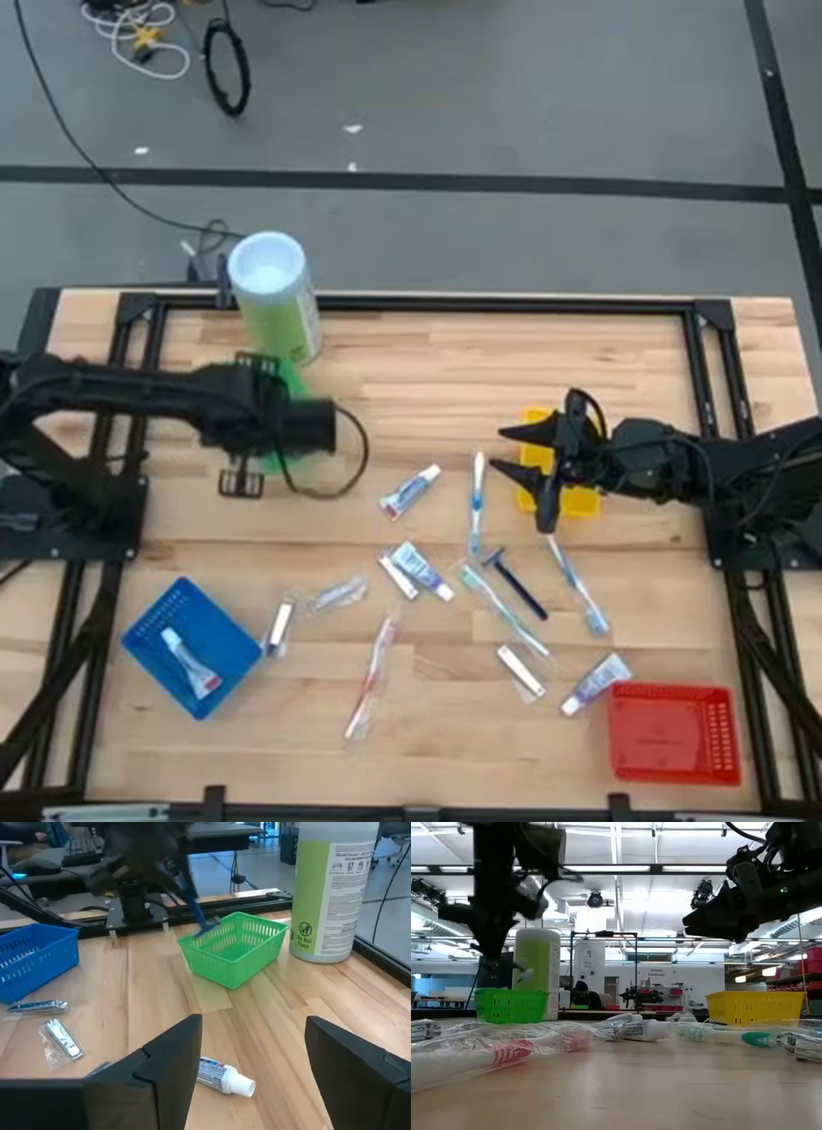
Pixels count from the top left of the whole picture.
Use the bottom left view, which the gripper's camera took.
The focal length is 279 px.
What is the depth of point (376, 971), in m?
0.434
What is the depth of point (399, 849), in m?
4.222
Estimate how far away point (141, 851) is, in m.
0.270
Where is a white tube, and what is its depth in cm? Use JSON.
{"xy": [228, 1078], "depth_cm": 25.2}
